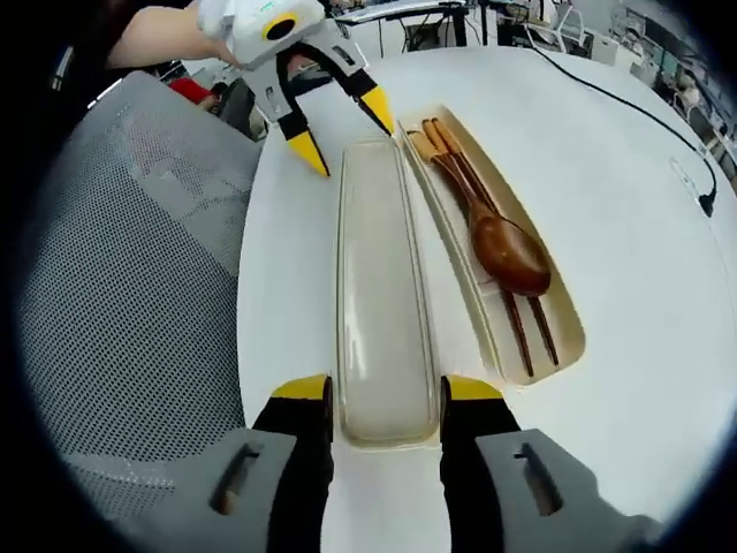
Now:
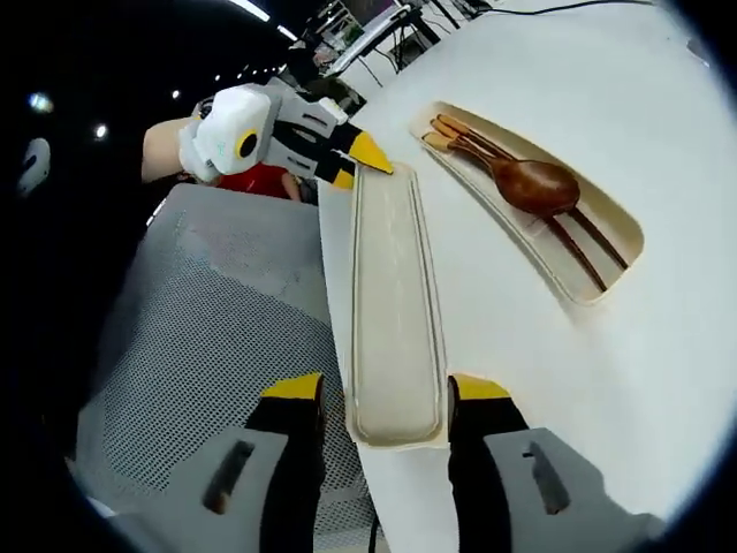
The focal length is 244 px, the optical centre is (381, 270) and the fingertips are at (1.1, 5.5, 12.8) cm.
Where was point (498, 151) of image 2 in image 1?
[481, 192]
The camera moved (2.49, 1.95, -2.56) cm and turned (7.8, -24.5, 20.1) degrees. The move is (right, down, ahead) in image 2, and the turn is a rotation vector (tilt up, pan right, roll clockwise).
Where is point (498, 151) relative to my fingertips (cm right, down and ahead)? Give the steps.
Match in image 1: (481, 192)
Lens distortion: too large to triangulate
Estimated depth ~ 15.2 cm
Right of the camera ~ 8.8 cm
Down from the camera ~ -8.9 cm
From the fingertips = (right, down, depth) - fingertips = (8.8, -8.9, 15.2) - (1.1, 5.5, 12.8) = (7.7, -14.4, 2.4) cm
Between the fingers? no
